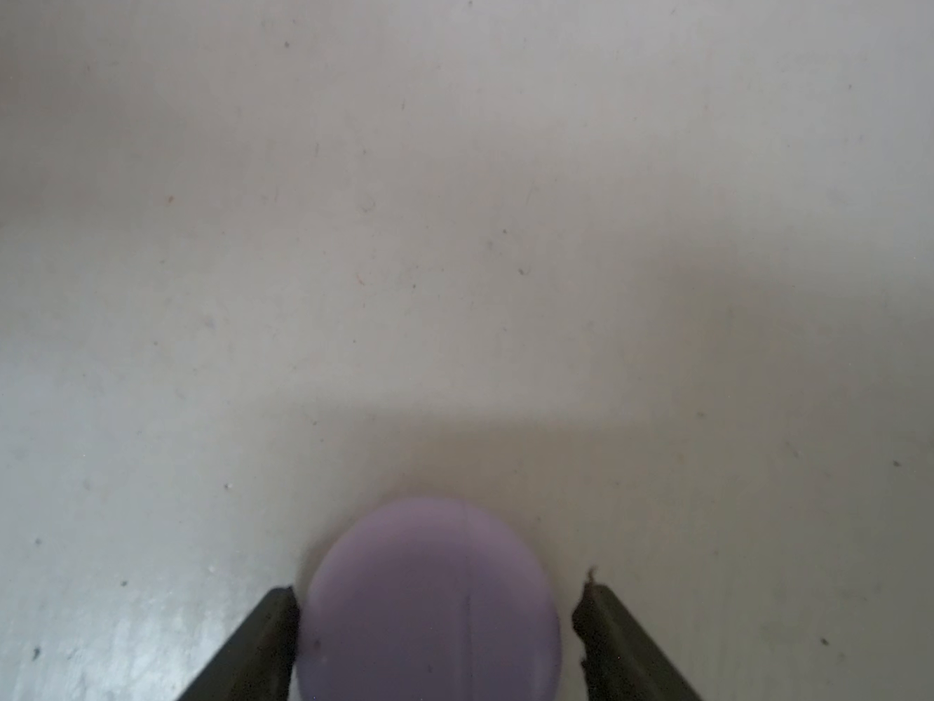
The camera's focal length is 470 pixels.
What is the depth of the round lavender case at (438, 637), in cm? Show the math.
True size ≈ 4.8 cm
Edges: (299, 637), (559, 637)
Size in the image = 559 − 299 = 260 px
Distance = focal length × true size / size in the image = 470 × 4.8 / 260 = 8.7 cm
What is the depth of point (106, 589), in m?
0.099
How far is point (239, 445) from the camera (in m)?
0.103
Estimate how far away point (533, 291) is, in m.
0.111
